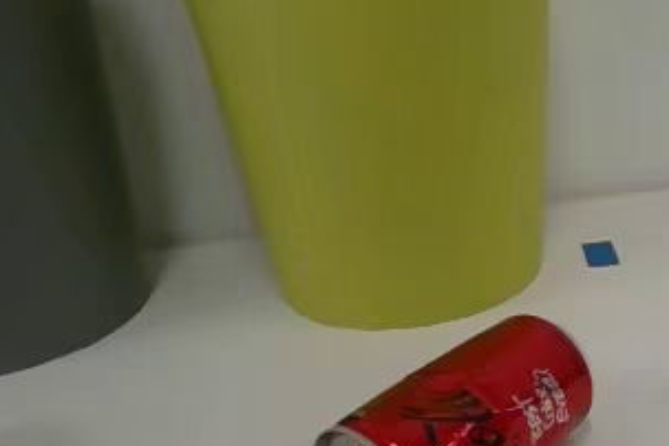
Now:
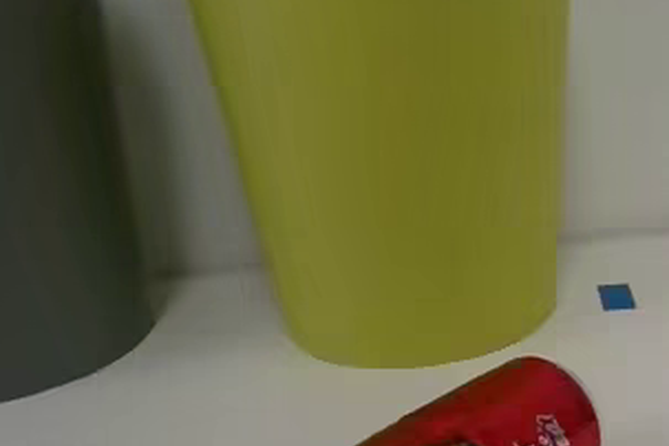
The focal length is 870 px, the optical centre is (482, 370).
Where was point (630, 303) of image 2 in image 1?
[613, 259]
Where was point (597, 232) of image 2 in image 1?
[580, 191]
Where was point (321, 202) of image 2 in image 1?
[315, 170]
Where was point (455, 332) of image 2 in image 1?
[448, 293]
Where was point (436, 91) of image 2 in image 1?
[424, 60]
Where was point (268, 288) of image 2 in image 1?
[260, 254]
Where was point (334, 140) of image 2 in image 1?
[327, 110]
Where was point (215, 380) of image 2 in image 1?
[217, 346]
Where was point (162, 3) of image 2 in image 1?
out of view
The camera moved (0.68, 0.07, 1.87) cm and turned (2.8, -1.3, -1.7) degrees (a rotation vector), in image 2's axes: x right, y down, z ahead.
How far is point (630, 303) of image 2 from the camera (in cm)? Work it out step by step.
In image 1: (613, 259)
Lens distortion: small
Corrected for the turn = (613, 259) rotated by (-2.8, 1.3, 1.7) degrees = (635, 306)
Parallax in x = 635 - 630 = 5 px, too small to triangulate
Depth by eye: about 50.1 cm
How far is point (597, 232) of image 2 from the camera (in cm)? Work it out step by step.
In image 1: (580, 191)
Lens distortion: small
Corrected for the turn = (580, 191) rotated by (-2.8, 1.3, 1.7) degrees = (604, 238)
Parallax in x = 604 - 597 = 7 px, too small to triangulate
Depth by eye: about 60.3 cm
